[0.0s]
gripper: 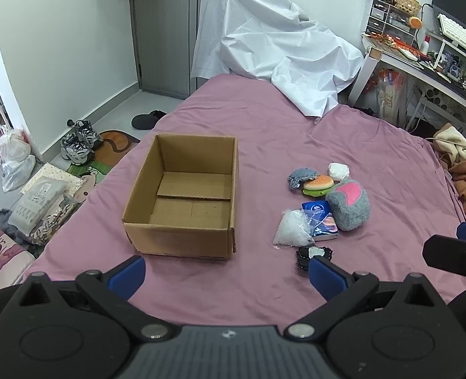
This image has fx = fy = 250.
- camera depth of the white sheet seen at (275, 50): 85.1 centimeters
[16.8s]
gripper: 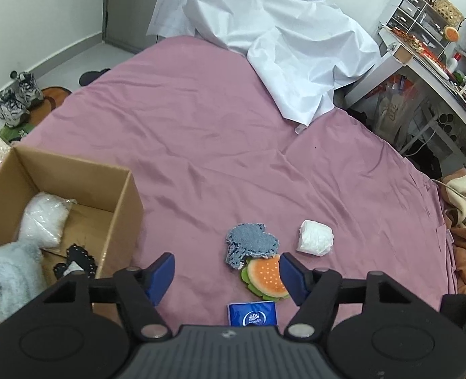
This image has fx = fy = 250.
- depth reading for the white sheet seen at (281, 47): 57.0 centimeters
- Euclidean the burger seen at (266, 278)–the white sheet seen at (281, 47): 56.9 centimeters
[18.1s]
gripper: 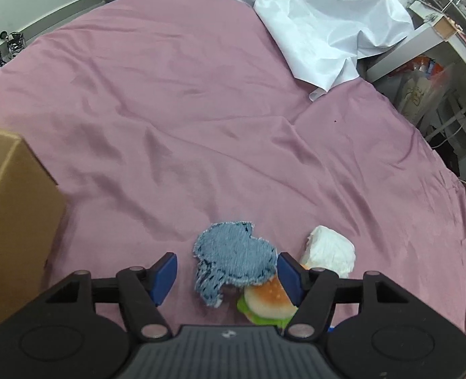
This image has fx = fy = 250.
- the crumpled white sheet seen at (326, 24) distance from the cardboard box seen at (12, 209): 60.6 centimeters
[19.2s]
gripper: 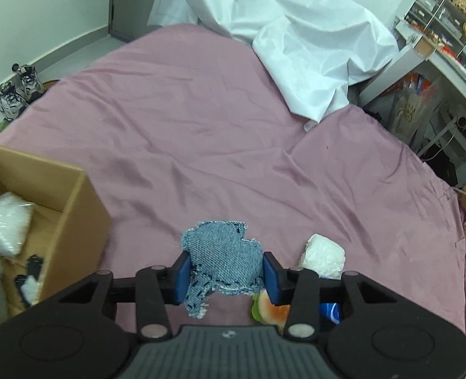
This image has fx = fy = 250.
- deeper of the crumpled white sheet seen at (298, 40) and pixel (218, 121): the crumpled white sheet seen at (298, 40)
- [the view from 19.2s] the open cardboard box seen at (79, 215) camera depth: 15.1 centimeters
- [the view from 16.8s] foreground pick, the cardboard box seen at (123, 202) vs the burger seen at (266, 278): the cardboard box
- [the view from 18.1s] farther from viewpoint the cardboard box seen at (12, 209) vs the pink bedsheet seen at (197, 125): the pink bedsheet
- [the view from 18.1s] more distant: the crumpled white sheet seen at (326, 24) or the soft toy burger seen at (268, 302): the crumpled white sheet
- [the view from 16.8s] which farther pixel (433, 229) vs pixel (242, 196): pixel (433, 229)
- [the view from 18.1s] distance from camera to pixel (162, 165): 20.5 centimeters
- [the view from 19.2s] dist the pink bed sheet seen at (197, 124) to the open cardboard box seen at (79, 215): 21.2 centimeters
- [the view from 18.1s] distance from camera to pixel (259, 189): 22.4 centimeters
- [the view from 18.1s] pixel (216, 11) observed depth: 35.2 centimeters
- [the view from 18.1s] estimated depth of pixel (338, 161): 27.5 centimeters
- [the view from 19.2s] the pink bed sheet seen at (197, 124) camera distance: 32.6 centimeters
